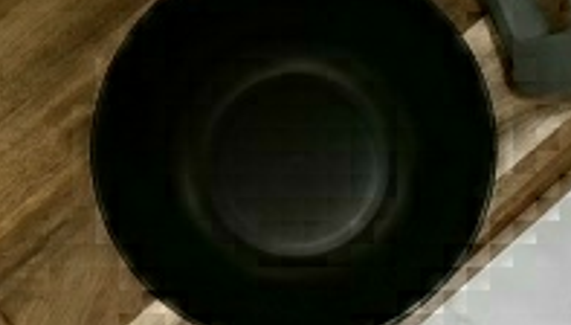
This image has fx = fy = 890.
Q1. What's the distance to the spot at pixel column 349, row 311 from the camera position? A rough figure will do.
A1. ~376 millimetres.

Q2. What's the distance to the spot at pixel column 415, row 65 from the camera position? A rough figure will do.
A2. ~400 millimetres.

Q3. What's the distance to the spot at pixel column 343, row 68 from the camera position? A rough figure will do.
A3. ~428 millimetres.

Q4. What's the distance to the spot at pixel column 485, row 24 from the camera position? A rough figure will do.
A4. ~434 millimetres.

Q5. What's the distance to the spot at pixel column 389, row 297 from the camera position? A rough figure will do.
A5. ~373 millimetres.

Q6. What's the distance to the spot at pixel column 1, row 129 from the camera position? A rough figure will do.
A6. ~445 millimetres.

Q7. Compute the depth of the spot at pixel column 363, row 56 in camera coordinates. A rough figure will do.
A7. ~420 millimetres.

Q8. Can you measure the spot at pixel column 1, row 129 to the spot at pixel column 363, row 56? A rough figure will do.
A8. ~183 millimetres.

